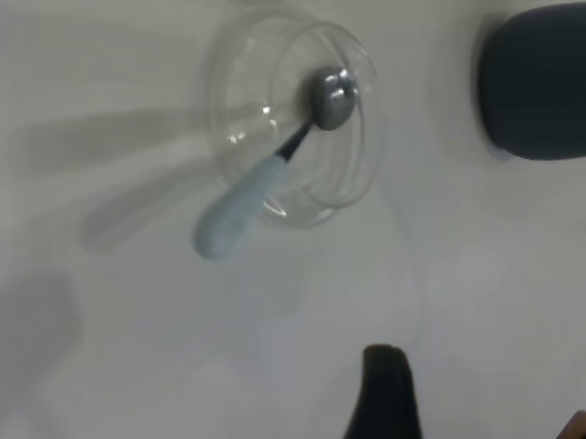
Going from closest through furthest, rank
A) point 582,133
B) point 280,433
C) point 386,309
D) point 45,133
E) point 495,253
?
point 45,133 < point 280,433 < point 386,309 < point 582,133 < point 495,253

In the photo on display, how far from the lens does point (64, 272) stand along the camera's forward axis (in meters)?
0.218

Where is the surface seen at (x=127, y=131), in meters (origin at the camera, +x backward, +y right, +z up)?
(-0.235, -0.056, 0.030)

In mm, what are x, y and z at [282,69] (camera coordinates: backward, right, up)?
(-292, -4, 63)

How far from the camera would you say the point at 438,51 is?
390 millimetres

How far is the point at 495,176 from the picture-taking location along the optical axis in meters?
0.446

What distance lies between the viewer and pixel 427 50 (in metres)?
0.382

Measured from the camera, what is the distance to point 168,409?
9.75 inches

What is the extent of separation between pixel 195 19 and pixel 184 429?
15.1 cm

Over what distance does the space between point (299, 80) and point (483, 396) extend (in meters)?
0.252

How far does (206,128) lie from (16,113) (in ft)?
0.238

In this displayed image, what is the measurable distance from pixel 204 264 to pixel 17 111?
0.283ft

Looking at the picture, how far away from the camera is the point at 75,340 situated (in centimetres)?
22.0

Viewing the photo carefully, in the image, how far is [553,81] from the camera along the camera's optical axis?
0.395 m

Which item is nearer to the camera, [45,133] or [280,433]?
[45,133]

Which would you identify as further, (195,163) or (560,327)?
(560,327)

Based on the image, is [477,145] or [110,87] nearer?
[110,87]

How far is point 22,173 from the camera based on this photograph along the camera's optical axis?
0.208 meters

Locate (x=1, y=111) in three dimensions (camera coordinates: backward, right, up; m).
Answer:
(-0.204, -0.084, 0.031)

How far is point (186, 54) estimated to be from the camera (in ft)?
0.836

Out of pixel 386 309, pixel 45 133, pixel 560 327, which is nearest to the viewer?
pixel 45 133

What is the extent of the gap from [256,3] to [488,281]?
0.248 meters

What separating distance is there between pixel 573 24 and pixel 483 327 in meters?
0.189
